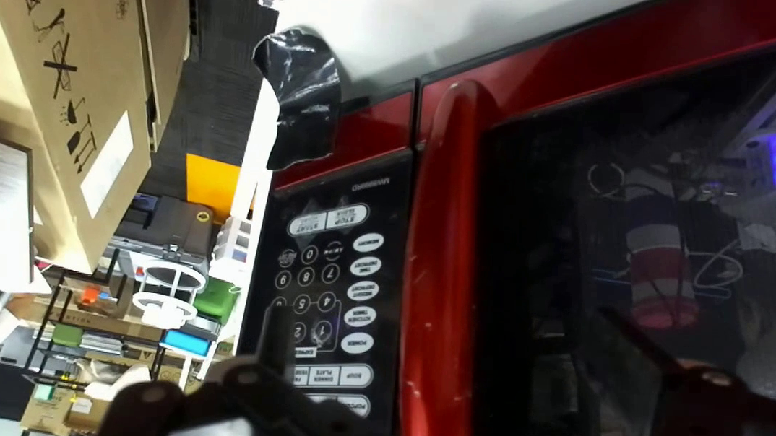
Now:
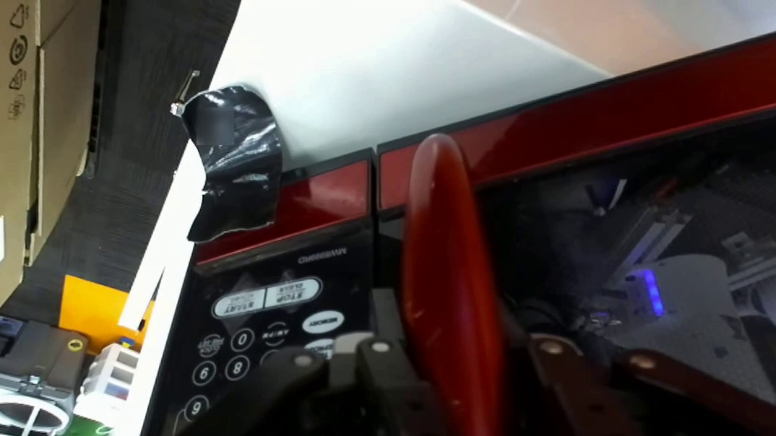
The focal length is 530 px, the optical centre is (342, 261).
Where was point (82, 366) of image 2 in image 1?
[210, 235]
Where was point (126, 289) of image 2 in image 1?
[238, 163]
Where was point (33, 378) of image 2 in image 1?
[172, 246]
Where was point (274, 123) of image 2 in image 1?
[333, 57]
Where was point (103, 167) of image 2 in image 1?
[206, 47]
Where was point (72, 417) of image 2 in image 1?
[208, 279]
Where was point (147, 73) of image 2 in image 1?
out of view
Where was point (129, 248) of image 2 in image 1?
[238, 126]
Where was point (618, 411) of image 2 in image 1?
on the gripper
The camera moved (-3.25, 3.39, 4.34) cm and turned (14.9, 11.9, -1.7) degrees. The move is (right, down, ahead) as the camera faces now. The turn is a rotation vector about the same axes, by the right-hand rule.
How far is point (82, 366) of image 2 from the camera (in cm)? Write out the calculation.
In image 1: (210, 235)
Lens distortion: small
Corrected for the turn = (210, 235) rotated by (-14.9, -11.9, 1.7) degrees = (79, 372)
Shift in y = 372 - 366 = 6 px, too small to triangulate
Estimated depth ≈ 206.8 cm
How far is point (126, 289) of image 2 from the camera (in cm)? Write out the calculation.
In image 1: (238, 163)
Lens distortion: small
Corrected for the turn = (238, 163) rotated by (-14.9, -11.9, 1.7) degrees = (120, 296)
Shift in y = 296 - 289 = 7 px, too small to triangulate
Estimated depth ≈ 194.9 cm
